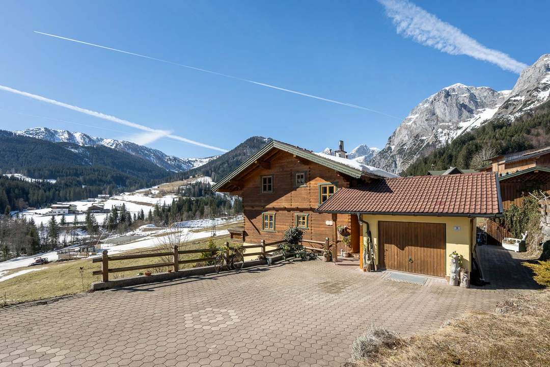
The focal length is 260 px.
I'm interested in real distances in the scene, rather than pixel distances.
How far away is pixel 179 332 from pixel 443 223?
35.9ft

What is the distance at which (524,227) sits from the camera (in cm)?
1962

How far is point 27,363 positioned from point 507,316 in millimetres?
11151

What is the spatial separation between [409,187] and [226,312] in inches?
435

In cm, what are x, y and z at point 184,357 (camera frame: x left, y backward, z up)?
(195, -562, -373)

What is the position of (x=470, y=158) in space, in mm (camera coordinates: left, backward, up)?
(-57398, -76938, 7240)

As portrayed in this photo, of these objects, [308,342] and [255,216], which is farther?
[255,216]

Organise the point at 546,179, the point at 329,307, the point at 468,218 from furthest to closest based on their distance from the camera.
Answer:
the point at 546,179 → the point at 468,218 → the point at 329,307

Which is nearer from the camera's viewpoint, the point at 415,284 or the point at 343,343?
the point at 343,343

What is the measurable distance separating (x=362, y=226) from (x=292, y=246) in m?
5.85

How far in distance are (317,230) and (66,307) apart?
47.8ft

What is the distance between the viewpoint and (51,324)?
718 cm

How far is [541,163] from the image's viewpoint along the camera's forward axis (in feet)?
113

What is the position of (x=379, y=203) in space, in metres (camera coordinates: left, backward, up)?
(-5.34, -13.39, -1.03)

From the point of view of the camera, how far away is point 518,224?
19.9m

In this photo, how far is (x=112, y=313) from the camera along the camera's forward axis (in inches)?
315

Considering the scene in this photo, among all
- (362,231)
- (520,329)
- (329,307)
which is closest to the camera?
(520,329)

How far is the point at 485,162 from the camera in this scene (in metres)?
64.2

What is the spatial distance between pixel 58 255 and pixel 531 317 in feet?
284

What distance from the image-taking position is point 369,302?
9.10 metres

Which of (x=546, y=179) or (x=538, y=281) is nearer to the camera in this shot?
(x=538, y=281)

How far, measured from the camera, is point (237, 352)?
5.86 metres

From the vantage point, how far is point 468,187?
12.2 meters
